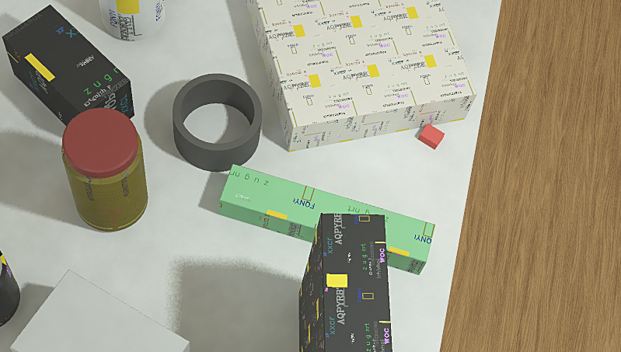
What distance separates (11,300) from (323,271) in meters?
0.317

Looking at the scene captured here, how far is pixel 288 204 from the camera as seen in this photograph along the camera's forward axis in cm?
94.0

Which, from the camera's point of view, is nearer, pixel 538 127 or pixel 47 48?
pixel 47 48

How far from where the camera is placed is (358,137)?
3.350ft

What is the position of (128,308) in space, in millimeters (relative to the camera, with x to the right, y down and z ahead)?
(-164, 120, 851)

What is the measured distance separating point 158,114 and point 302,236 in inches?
8.24

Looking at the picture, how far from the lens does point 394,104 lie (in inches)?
38.75

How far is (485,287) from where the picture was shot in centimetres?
178.9

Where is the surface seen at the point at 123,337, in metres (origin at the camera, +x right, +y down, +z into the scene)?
(-0.167, 0.144, 0.838)

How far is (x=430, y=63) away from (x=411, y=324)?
28.1 centimetres

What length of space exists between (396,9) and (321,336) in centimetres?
44.3

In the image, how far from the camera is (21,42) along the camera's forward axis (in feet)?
3.123

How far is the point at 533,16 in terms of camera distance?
6.870 feet

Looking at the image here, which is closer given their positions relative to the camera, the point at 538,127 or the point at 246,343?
the point at 246,343

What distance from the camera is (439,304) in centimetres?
94.8

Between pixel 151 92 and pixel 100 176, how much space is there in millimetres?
208

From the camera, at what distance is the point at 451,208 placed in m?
0.998

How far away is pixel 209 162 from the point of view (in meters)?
0.971

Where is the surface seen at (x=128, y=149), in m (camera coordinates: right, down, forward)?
(-0.163, -0.024, 0.842)

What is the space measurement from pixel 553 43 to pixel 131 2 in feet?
4.277
